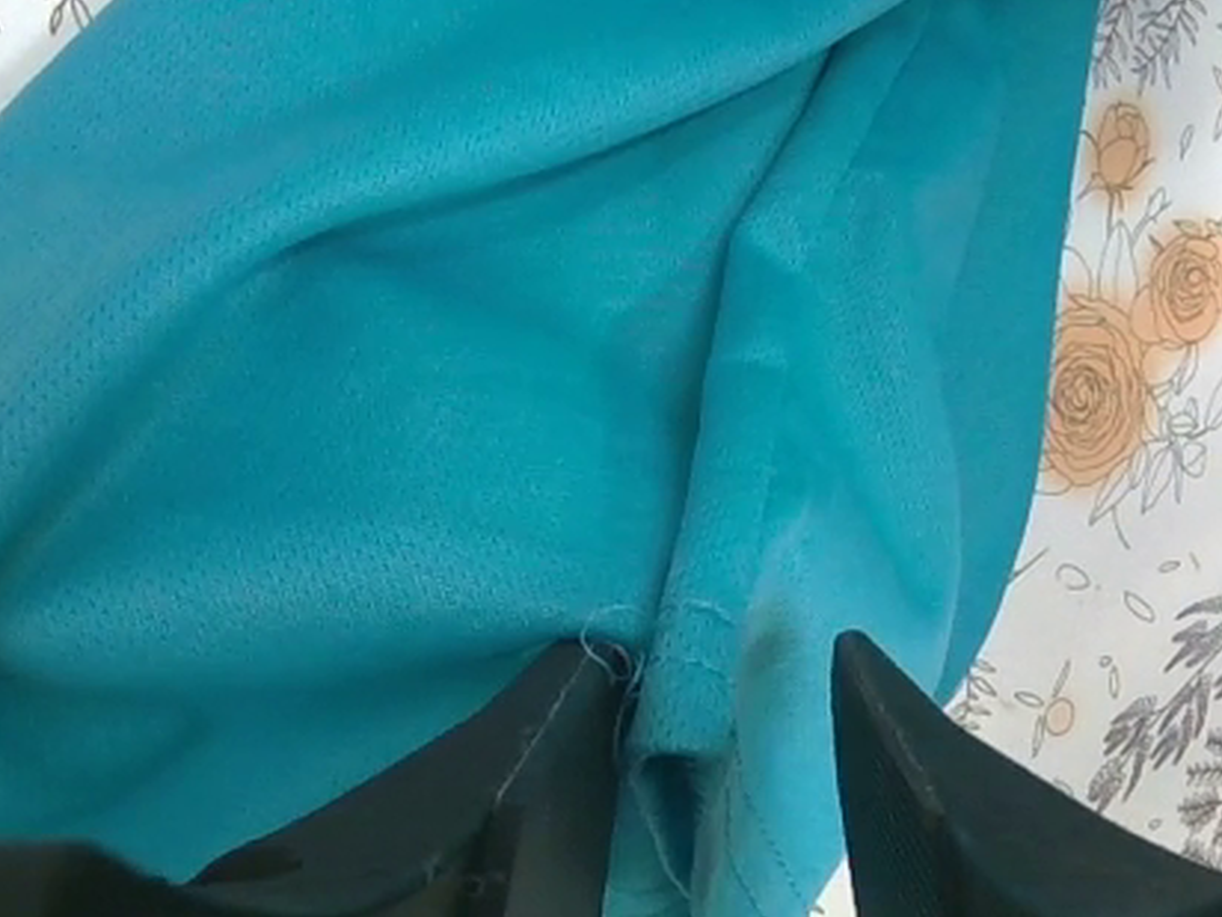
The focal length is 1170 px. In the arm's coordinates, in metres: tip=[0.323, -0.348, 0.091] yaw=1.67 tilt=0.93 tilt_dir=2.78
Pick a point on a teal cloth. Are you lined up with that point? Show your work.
Teal cloth: pixel (526, 247)
Where the gripper would land if lowered vertically: (699, 646)
Offset right in the picture: about -0.011 m
Offset up in the picture: about 0.055 m
Picture right, in the arm's axes = (cos(yaw), sin(yaw)) = (cos(1.67), sin(1.67)) = (-0.099, 0.995)
Picture up, in the arm's axes = (-sin(yaw), cos(yaw)) = (-0.995, -0.099)
Move = offset right * picture right + offset up * picture up = -0.011 * (-0.099, 0.995) + 0.055 * (-0.995, -0.099) = (-0.054, -0.016) m
Goal = tip + move = (0.323, -0.348) + (-0.054, -0.016) = (0.269, -0.364) m
Length of the move = sqrt((-0.054)^2 + (-0.016)^2) = 0.056 m
Lined up (within 0.02 m)? 0.056 >= 0.02, so no
